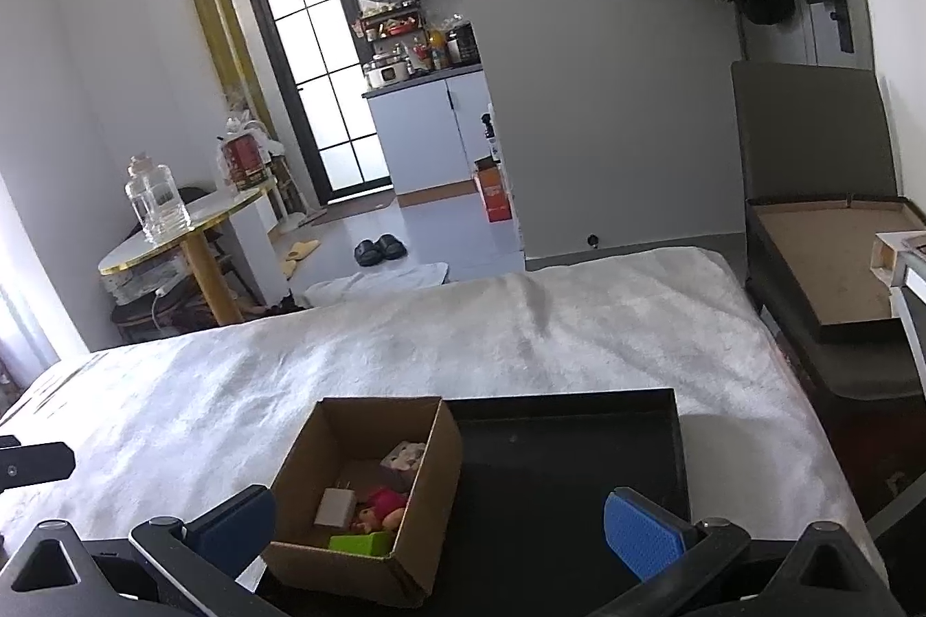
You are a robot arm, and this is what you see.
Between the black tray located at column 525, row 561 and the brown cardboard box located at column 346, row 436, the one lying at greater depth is the brown cardboard box.
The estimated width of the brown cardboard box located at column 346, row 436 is 0.162 meters.
